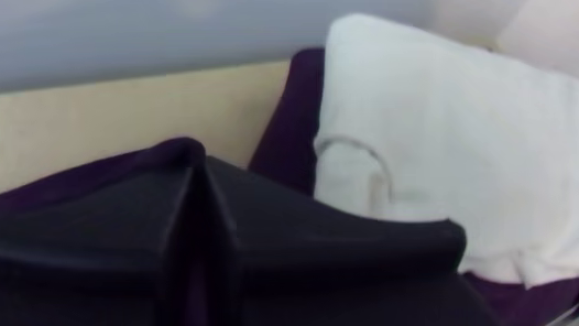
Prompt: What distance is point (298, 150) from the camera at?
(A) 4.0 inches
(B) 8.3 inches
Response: B

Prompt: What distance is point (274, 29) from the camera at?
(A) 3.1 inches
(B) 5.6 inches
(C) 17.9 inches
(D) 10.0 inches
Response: C

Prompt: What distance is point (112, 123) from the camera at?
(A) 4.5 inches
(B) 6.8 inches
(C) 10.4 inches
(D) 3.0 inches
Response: C

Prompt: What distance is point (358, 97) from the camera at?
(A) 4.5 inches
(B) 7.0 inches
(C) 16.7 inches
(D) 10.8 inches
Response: B

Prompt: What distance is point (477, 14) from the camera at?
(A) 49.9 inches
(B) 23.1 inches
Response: B

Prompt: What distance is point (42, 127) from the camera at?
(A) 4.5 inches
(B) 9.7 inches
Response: B

